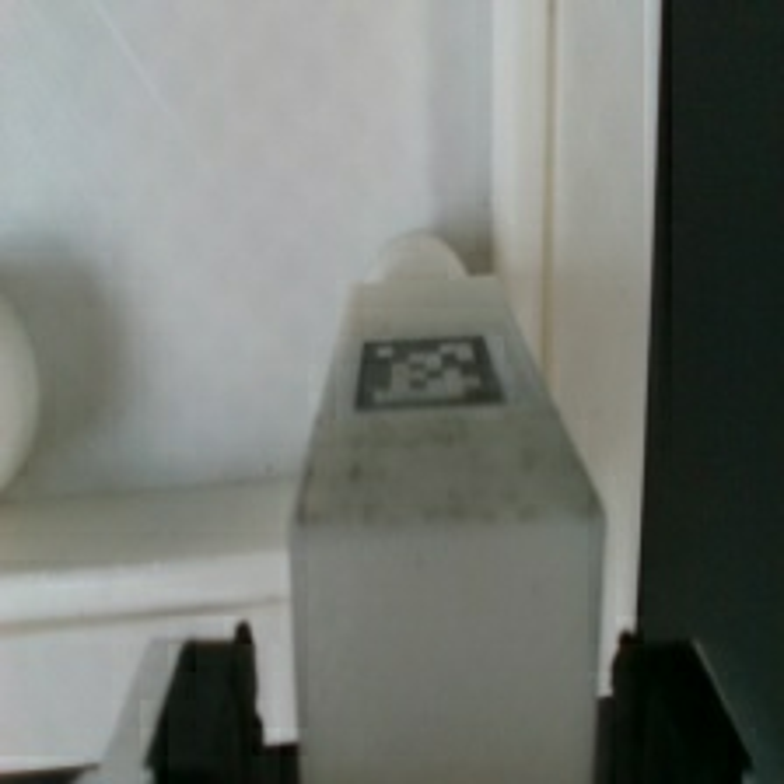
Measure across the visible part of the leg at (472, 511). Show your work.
Actual size ≈ 3.0 cm
Opposite edges: (295, 511), (600, 511)
Size in the image = 600 − 295 = 305 px
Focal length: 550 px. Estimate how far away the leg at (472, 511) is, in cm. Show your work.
Depth = focal length × actual size / size in the image = 550 × 3.0 / 305 = 5.4 cm
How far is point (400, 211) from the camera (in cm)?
13.7
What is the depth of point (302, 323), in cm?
14.1
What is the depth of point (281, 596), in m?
0.124
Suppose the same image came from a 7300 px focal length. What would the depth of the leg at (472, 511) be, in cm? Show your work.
Depth = focal length × actual size / size in the image = 7300 × 3.0 / 305 = 71.8 cm
